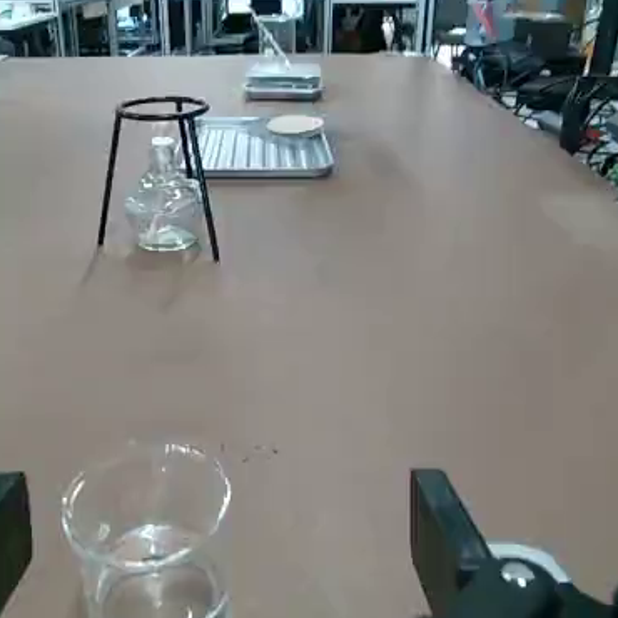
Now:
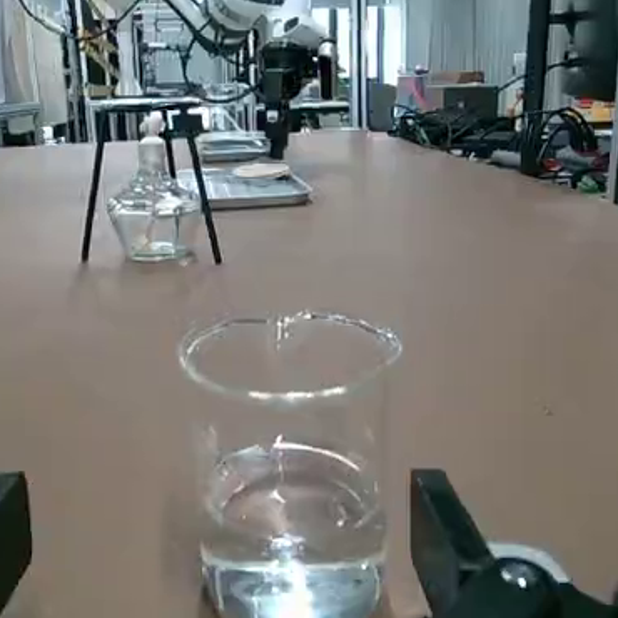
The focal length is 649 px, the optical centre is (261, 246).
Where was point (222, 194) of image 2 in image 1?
[249, 157]
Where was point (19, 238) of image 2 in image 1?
[52, 204]
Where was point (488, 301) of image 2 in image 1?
[440, 341]
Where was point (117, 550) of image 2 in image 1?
[49, 589]
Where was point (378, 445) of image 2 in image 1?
[272, 511]
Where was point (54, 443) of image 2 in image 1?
[27, 473]
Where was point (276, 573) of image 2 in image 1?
out of view
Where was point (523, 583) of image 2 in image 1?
on the gripper
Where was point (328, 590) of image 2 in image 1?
out of view
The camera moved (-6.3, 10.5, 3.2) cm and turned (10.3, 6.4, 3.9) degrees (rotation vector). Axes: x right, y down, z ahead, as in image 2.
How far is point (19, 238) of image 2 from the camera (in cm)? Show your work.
In image 1: (52, 204)
Lens distortion: small
Corrected for the turn = (52, 204) rotated by (-10.3, -6.4, -3.9) degrees = (-32, 340)
Shift in y = 340 - 238 = 102 px
Pixels from centre = 340 - 246 = 94 px
Depth = (focal length × move down - pixels from centre × move ahead) / shift = (649 × 10.5 - 94 × 3.2) / 102 = (6814.5 - 300.8) / 102 = 6513.7 / 102 = 63.9 cm
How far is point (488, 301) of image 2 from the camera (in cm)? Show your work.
In image 1: (440, 341)
Lens distortion: small
Corrected for the turn = (440, 341) rotated by (-10.3, -6.4, -3.9) degrees = (380, 450)
Shift in y = 450 - 301 = 149 px
Pixels from centre = 450 - 246 = 204 px
Depth = (focal length × move down - pixels from centre × move ahead) / shift = (649 × 10.5 - 204 × 3.2) / 149 = (6814.5 - 652.8) / 149 = 6161.7 / 149 = 41.4 cm
